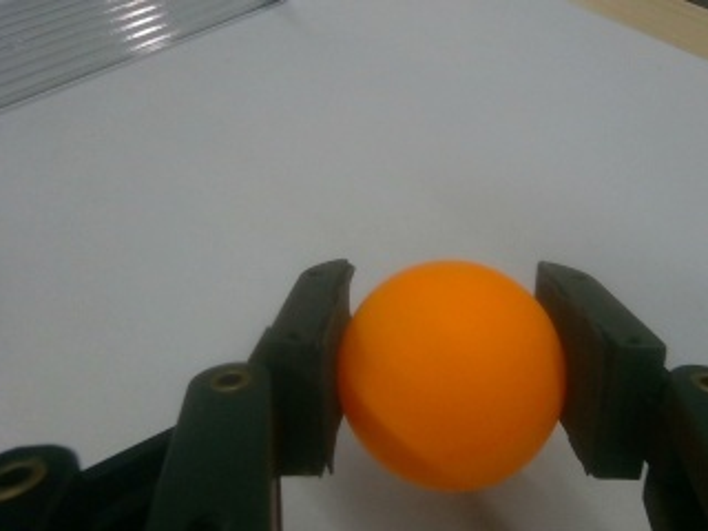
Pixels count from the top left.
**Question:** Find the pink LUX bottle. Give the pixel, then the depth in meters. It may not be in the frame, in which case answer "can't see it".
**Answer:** can't see it

**Question:** please estimate depth for pixel 430,465
[meters]
**Answer:** around 0.067 m

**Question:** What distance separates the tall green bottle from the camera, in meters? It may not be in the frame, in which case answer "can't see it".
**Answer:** can't see it

